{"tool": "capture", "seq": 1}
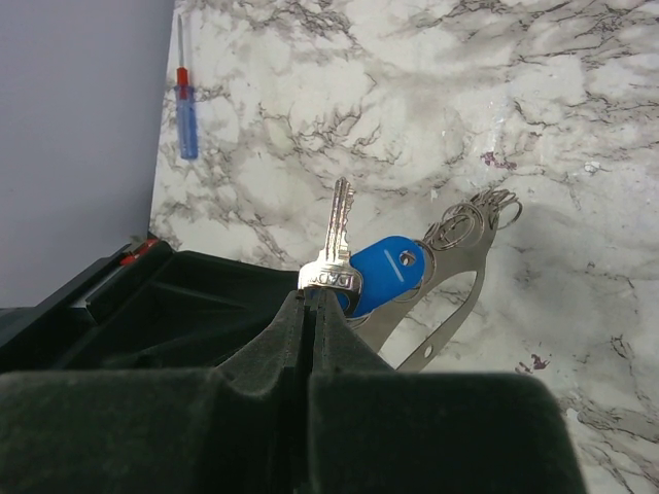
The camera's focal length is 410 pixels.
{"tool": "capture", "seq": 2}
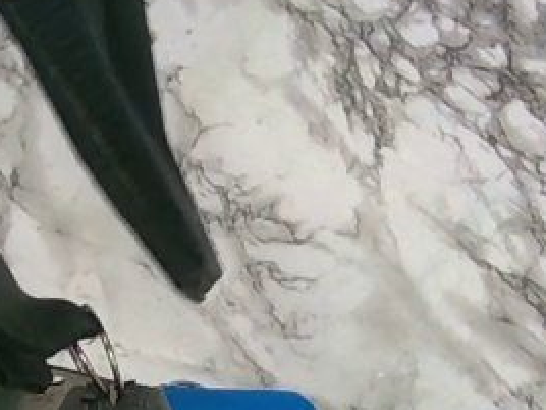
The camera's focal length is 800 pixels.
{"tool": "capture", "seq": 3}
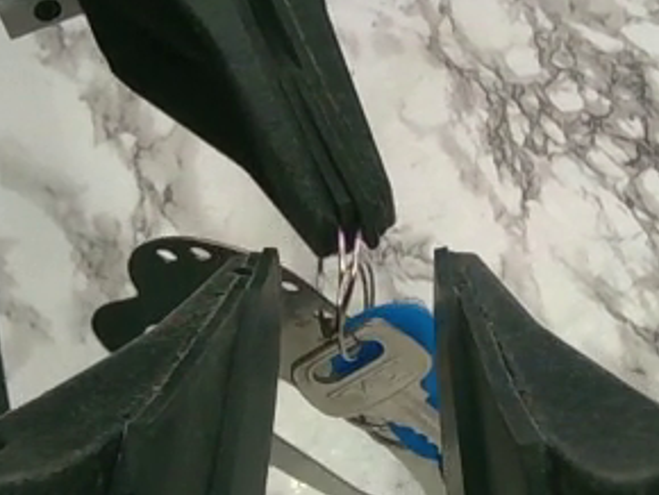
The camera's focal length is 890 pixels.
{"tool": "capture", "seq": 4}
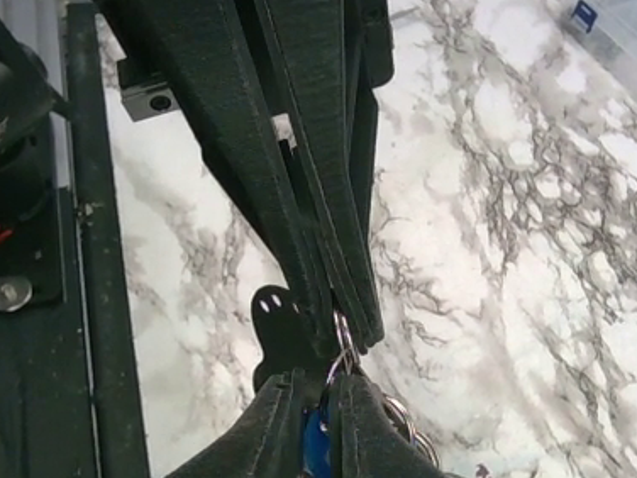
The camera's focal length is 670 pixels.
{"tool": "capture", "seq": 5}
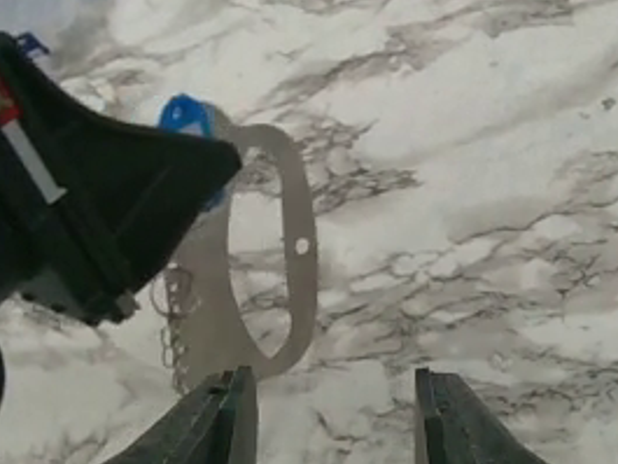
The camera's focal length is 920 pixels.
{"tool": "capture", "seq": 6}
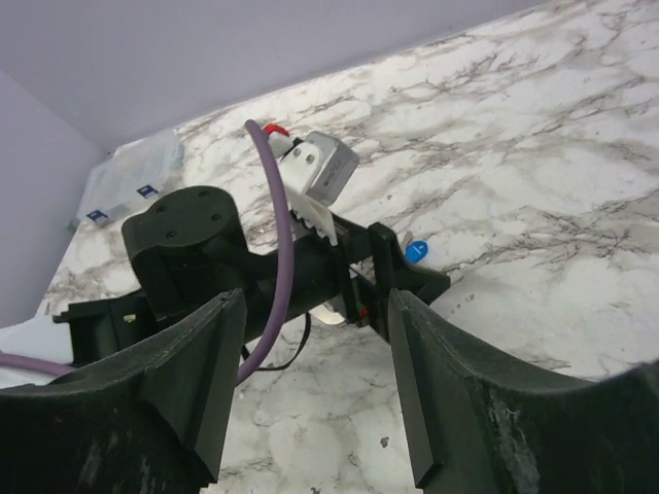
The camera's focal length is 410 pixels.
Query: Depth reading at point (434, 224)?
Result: About 17.8 in.
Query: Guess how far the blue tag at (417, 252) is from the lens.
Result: About 17.3 in.
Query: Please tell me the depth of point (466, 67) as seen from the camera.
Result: About 22.0 in.
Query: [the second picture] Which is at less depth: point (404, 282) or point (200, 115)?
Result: Point (404, 282).
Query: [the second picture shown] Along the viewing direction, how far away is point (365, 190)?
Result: About 17.3 in.
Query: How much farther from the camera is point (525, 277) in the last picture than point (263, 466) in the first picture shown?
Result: 12.8 in.
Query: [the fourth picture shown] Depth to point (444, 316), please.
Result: About 19.4 in.
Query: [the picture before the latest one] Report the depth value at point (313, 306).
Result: About 18.7 in.
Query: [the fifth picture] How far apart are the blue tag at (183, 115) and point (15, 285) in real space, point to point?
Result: About 4.0 in.
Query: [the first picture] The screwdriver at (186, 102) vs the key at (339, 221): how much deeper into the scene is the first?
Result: About 14.0 in.
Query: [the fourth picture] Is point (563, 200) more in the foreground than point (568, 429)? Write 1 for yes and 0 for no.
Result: 0
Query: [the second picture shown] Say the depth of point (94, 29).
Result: About 4.4 in.
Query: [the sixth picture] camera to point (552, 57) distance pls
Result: About 19.8 in.
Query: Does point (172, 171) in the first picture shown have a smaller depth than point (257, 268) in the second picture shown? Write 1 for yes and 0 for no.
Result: 0
